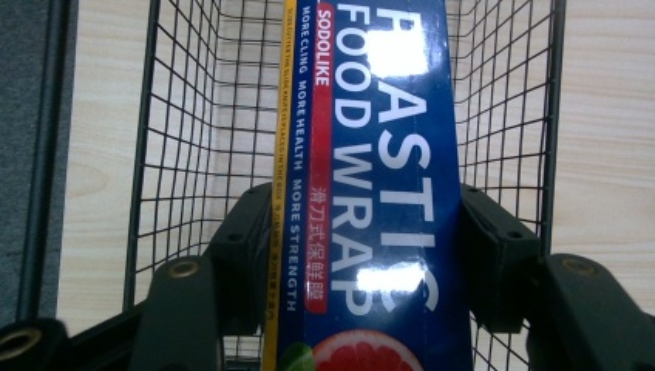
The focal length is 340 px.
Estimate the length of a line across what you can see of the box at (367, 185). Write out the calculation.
Physical span: about 4.8 cm
Endpoints: (274, 185), (458, 185)
Span in the image = 458 - 274 = 184 px
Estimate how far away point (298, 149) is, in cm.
8.7
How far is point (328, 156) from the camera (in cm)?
8.6
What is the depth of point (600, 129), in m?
0.206
